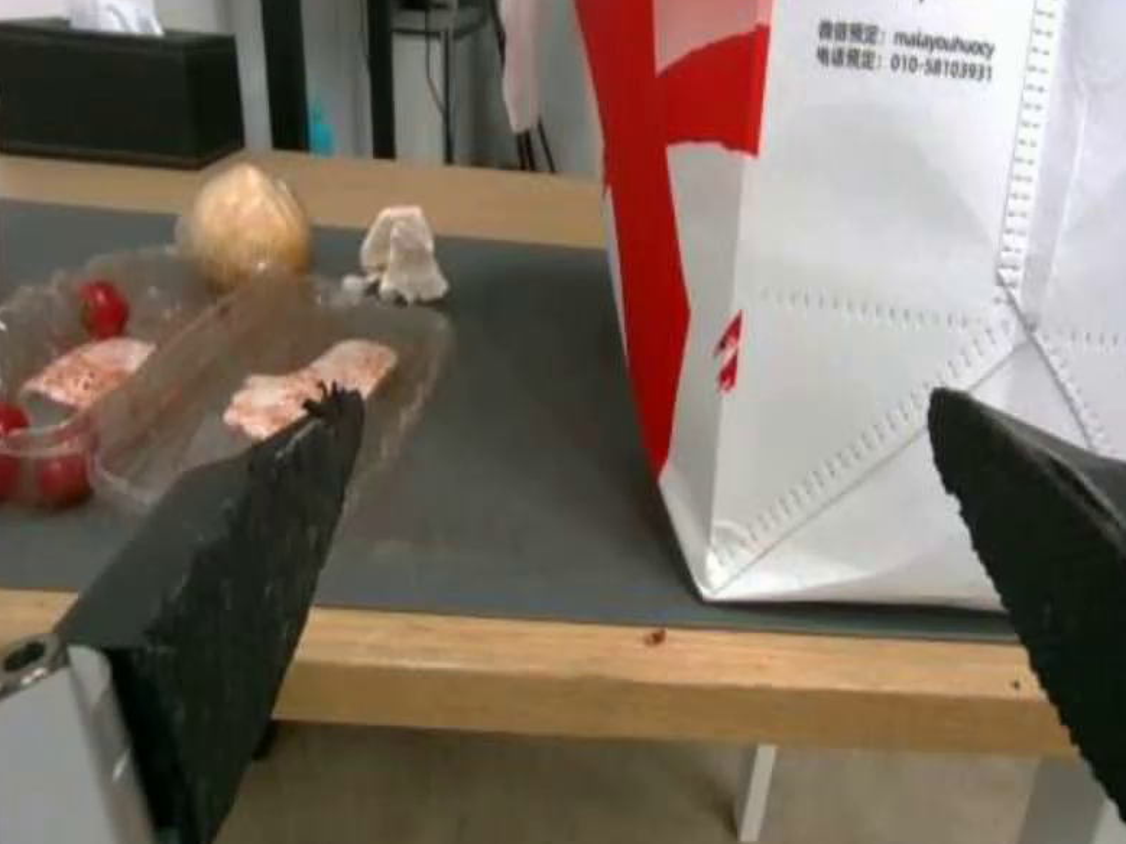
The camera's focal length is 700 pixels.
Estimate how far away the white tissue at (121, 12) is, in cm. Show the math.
Actual size ~ 8.9 cm
Edges: (67, 8), (154, 15)
Size in the image = sqrt((154 - 67)**2 + (15 - 8)**2) = 87 px
Depth = focal length * actual size / size in the image = 700 * 8.9 / 87 = 71.6 cm
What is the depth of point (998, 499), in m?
0.107
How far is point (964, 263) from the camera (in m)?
0.246
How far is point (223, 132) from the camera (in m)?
0.785
